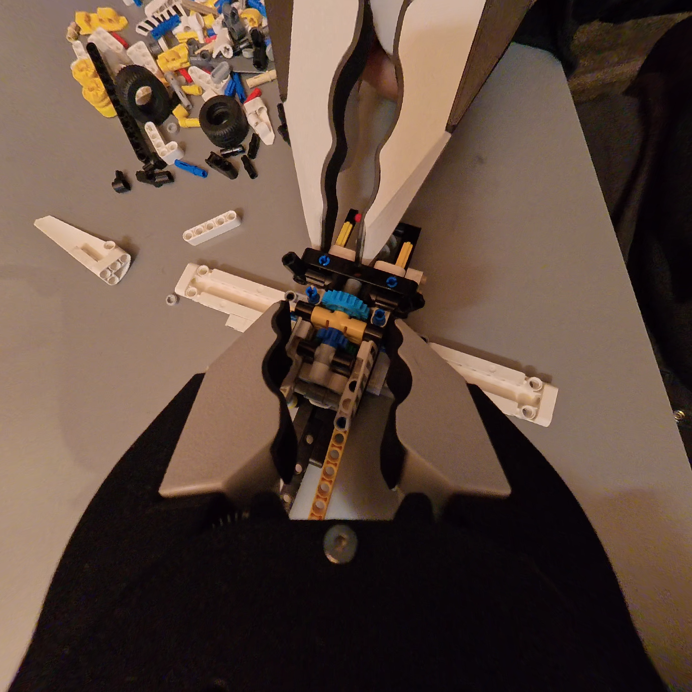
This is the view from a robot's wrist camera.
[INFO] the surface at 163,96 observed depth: 202 mm
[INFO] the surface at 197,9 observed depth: 212 mm
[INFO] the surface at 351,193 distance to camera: 192 mm
